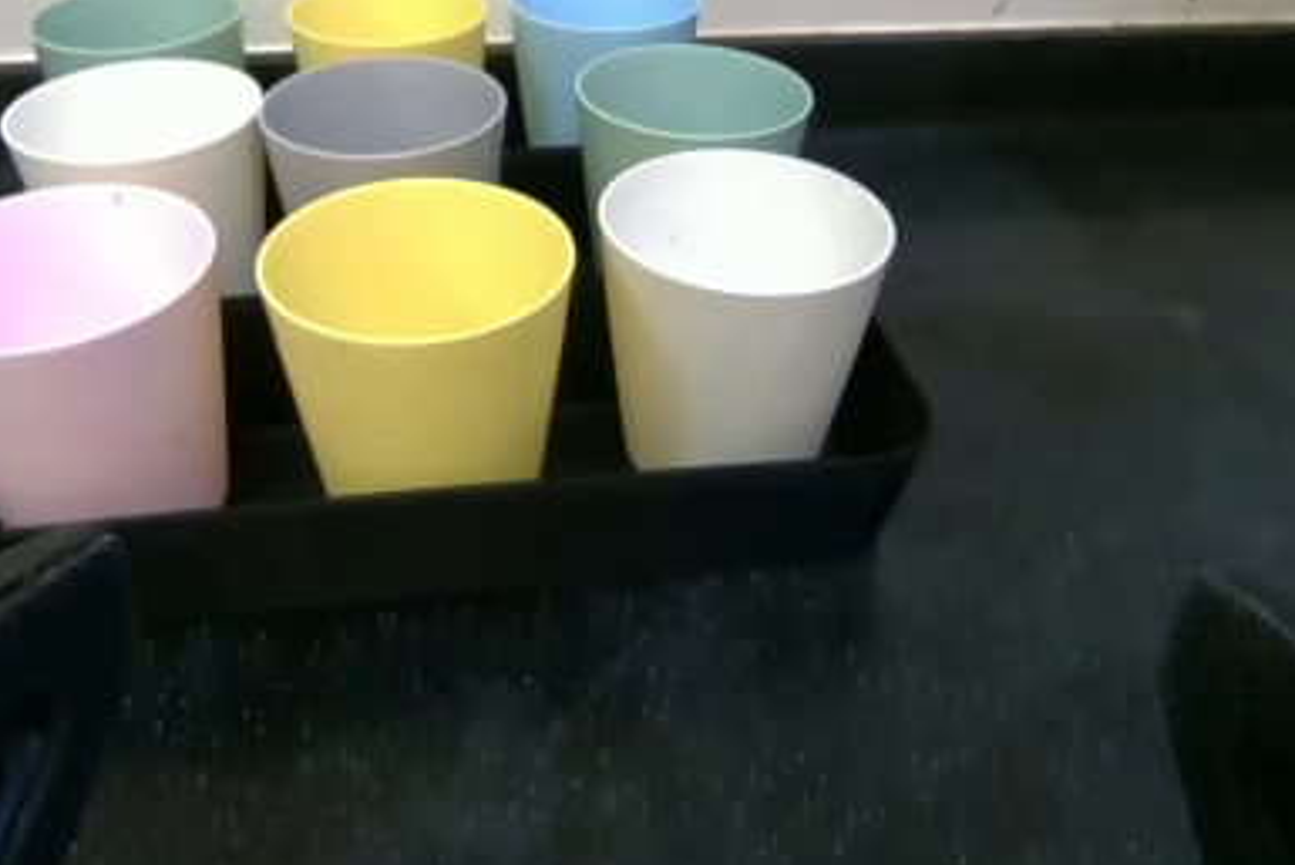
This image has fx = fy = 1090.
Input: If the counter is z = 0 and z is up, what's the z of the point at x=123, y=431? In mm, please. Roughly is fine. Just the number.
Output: 64
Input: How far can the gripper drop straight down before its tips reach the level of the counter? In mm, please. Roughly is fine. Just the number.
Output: 147
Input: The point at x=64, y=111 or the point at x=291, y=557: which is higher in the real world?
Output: point at x=64, y=111
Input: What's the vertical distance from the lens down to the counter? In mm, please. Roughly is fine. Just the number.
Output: 229
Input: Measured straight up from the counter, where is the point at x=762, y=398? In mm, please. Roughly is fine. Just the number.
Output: 57
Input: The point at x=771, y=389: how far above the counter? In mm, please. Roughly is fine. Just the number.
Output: 60
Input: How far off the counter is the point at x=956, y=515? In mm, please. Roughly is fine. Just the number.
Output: 0
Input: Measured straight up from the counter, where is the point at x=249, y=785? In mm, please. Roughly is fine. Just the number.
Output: 0
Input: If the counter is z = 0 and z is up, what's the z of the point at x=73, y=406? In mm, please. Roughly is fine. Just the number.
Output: 76
